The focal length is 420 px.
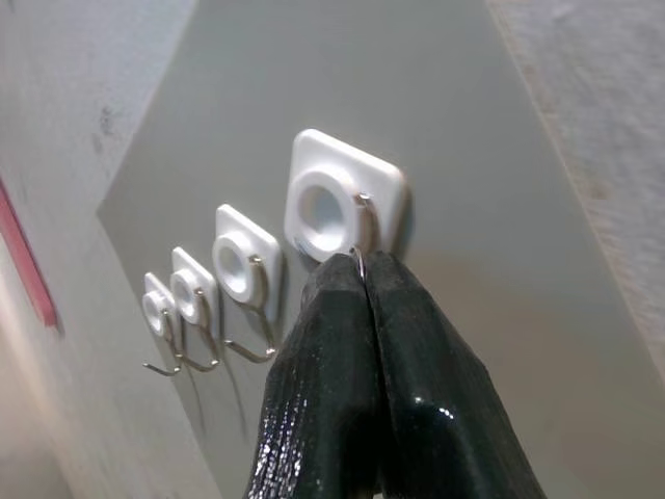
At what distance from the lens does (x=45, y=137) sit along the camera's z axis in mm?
345

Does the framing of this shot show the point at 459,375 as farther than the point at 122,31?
No

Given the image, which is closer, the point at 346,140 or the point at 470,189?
the point at 470,189

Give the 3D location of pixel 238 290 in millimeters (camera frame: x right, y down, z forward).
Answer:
(-39, 19, 171)

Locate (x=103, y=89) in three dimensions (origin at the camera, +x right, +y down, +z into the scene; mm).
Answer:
(-129, -86, 233)

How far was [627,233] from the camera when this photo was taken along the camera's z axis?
7.7 centimetres

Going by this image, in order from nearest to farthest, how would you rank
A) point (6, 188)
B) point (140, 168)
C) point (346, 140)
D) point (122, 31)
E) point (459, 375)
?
1. point (459, 375)
2. point (346, 140)
3. point (122, 31)
4. point (140, 168)
5. point (6, 188)

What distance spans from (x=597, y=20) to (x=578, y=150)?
0.070ft

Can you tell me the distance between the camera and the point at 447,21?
87mm

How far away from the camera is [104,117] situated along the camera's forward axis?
24.4 cm

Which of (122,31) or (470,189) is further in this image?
(122,31)

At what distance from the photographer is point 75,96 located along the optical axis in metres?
0.269

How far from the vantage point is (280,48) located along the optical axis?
0.123 meters

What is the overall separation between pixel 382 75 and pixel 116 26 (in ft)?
0.535

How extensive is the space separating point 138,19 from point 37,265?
20.61 inches

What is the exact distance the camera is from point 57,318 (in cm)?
59.2

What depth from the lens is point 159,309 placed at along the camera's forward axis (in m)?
0.250

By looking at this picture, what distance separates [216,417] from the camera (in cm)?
25.1

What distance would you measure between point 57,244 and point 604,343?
0.493 m

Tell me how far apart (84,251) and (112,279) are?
0.060 meters

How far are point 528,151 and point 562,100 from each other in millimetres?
11

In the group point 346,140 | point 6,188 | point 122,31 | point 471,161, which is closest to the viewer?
point 471,161

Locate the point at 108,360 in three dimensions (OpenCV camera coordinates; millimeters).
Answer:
(-240, 123, 445)
